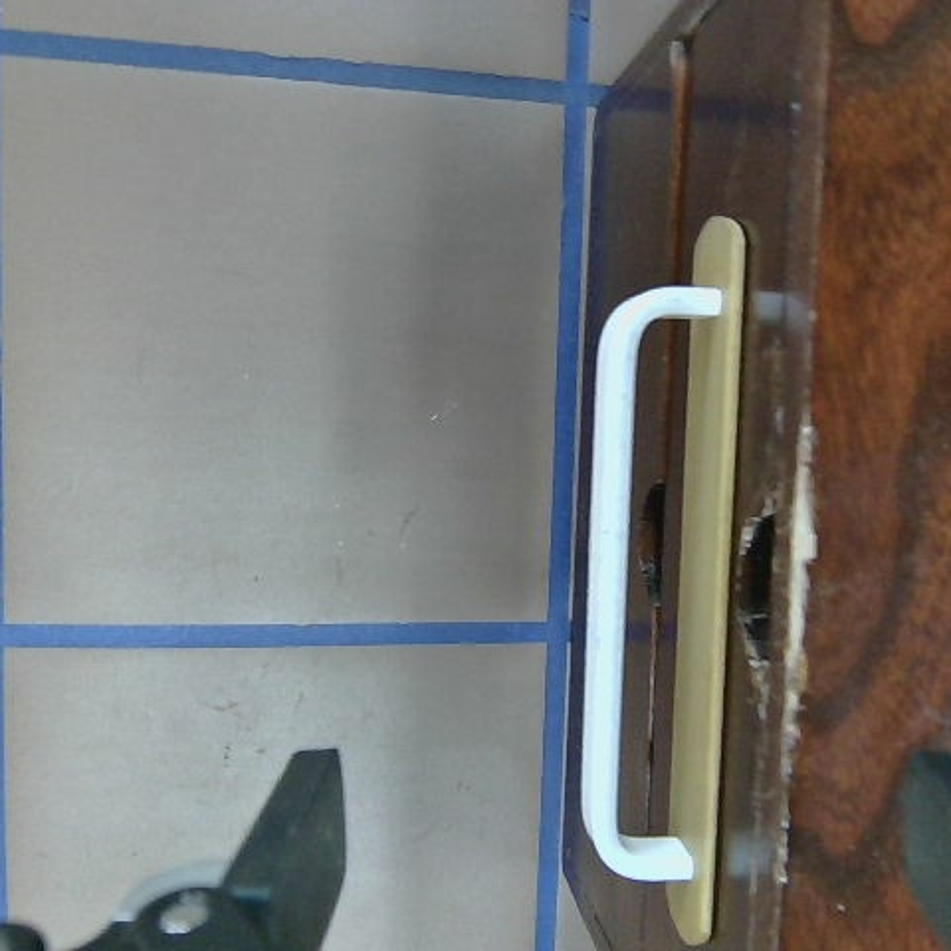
- Could you tell me the side and height adjustment to line the gripper up with the white handle located at (634, 856) (centimeters)? Format: JSON Count left and up as positive.
- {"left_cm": -1.3, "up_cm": -8.7}
- What forward distance along the gripper's axis separates the fingertips from the white handle located at (634, 856) (centimeters)? Format: JSON
- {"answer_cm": 8.3}
